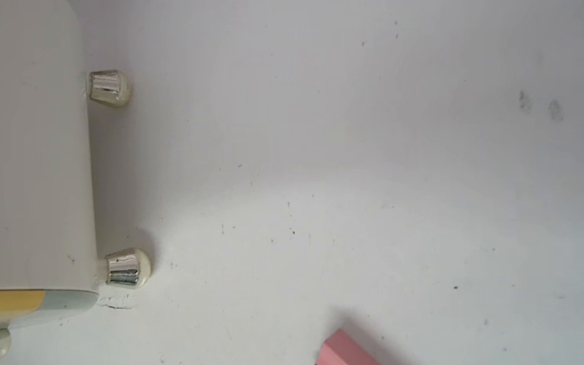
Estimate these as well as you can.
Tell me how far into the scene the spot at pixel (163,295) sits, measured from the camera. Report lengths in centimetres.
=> 25.0 centimetres.
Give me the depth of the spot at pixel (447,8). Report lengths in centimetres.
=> 21.5 centimetres.
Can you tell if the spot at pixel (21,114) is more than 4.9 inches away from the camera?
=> Yes.
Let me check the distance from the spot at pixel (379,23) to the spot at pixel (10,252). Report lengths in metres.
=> 0.209 metres.
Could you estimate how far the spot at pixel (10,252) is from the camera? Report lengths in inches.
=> 5.8 inches.
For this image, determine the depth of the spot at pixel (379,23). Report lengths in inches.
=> 8.9 inches.
